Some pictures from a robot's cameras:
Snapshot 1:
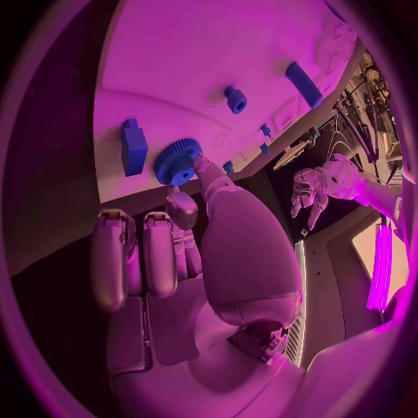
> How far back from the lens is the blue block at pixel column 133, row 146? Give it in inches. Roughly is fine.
approx. 2 in
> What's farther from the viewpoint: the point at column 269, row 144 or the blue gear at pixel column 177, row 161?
the point at column 269, row 144
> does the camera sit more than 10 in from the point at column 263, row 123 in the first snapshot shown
no
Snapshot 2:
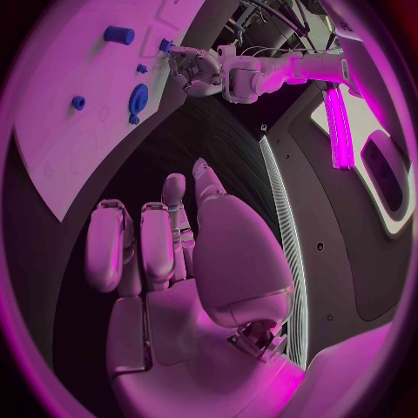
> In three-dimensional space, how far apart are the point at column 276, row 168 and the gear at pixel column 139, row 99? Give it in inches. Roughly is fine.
approx. 91 in
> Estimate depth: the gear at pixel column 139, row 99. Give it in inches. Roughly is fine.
approx. 7 in
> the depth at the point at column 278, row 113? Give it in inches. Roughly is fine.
approx. 89 in
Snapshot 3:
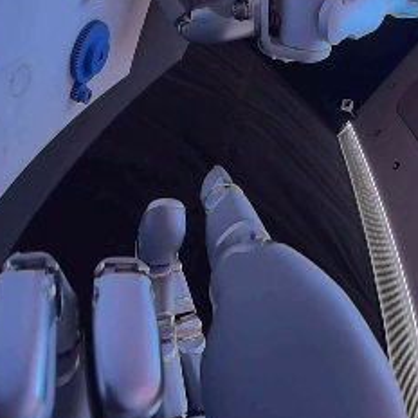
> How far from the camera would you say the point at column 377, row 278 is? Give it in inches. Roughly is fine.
approx. 55 in
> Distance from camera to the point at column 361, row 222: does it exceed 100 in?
no
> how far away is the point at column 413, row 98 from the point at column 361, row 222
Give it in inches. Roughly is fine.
approx. 51 in
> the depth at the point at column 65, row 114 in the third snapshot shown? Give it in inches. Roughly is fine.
approx. 11 in
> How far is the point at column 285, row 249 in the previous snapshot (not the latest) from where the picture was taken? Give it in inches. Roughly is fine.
approx. 46 in
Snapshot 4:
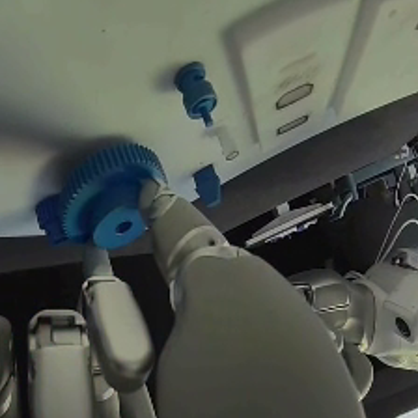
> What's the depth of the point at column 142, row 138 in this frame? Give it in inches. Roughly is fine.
approx. 5 in
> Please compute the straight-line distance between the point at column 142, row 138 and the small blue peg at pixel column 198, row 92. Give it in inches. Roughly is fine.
approx. 2 in
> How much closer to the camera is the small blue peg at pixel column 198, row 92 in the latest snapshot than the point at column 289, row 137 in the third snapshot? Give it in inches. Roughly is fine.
65 in
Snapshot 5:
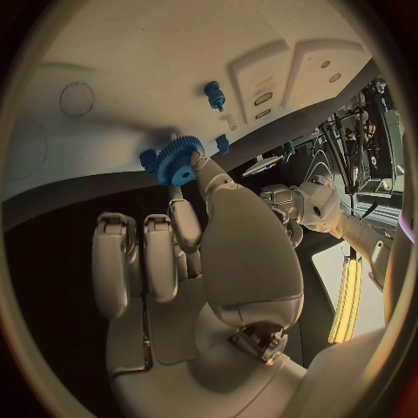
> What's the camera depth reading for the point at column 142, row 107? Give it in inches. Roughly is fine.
approx. 3 in
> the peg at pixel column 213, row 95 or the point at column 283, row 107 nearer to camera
the peg at pixel column 213, row 95
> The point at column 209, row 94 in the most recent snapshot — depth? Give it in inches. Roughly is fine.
approx. 3 in
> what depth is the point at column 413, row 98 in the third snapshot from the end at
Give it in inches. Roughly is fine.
approx. 75 in
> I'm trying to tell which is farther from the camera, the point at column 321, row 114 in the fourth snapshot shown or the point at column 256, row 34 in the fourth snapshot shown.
the point at column 321, row 114 in the fourth snapshot shown
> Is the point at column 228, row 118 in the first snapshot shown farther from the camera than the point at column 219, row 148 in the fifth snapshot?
no
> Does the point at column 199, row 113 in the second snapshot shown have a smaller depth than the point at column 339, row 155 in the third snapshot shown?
yes
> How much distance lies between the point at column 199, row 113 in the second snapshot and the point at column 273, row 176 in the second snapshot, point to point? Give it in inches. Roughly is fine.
approx. 59 in
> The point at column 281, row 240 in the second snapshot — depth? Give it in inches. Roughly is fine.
approx. 50 in
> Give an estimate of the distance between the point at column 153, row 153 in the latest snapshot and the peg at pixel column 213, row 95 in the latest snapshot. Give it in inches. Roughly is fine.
approx. 4 in
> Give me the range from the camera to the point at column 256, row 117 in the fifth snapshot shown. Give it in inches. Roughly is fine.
approx. 6 in
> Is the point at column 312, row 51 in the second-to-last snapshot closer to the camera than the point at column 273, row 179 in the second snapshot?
yes
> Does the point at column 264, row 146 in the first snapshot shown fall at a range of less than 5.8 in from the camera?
no
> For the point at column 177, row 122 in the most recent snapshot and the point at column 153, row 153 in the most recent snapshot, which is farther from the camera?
the point at column 153, row 153 in the most recent snapshot
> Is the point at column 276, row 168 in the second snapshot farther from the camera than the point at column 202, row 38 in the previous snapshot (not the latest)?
yes
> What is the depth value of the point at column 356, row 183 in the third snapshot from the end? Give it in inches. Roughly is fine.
approx. 85 in
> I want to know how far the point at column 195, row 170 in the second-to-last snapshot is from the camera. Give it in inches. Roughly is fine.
approx. 8 in
